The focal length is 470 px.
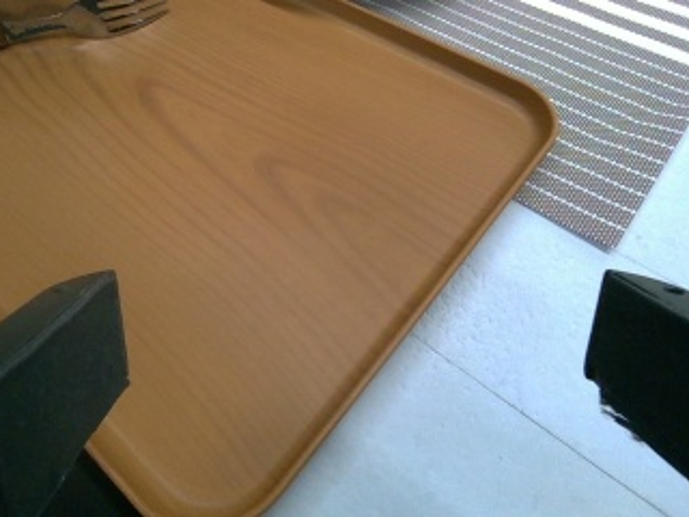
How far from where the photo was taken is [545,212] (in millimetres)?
229

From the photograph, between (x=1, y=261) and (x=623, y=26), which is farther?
(x=623, y=26)

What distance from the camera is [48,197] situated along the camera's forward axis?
0.23m

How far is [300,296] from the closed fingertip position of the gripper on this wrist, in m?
0.09

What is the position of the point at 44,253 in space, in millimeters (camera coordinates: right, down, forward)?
(-142, -3, 209)

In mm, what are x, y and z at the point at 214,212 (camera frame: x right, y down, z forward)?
(-63, -22, 221)

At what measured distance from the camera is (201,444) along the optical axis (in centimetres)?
16.9

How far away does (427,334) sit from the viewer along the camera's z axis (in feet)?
0.65

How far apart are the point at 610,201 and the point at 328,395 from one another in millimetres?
165

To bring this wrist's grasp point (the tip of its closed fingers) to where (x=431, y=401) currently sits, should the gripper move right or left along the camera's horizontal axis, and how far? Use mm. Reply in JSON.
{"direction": "right", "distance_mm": 33}

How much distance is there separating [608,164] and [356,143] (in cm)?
12.8

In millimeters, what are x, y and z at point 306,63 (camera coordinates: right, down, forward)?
(-23, -115, 275)

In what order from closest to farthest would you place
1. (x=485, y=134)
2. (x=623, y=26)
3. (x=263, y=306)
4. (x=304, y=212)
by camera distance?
(x=263, y=306)
(x=304, y=212)
(x=485, y=134)
(x=623, y=26)

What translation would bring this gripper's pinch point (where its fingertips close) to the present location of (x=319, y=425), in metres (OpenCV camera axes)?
(-0.010, 0.053, 0.060)

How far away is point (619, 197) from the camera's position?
0.23 metres

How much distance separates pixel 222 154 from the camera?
24.0 cm

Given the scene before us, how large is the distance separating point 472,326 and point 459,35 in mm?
192

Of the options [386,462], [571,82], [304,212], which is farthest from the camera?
[571,82]

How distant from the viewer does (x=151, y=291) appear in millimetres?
200

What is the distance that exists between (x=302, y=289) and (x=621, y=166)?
0.17m

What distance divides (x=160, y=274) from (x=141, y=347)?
1.35 inches

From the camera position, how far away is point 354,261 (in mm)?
210

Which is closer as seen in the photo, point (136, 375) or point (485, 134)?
point (136, 375)

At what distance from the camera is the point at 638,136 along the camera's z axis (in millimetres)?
256

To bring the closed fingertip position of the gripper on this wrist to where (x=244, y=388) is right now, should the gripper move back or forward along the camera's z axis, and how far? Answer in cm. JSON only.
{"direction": "forward", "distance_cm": 6.7}

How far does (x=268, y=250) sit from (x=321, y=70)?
125 mm
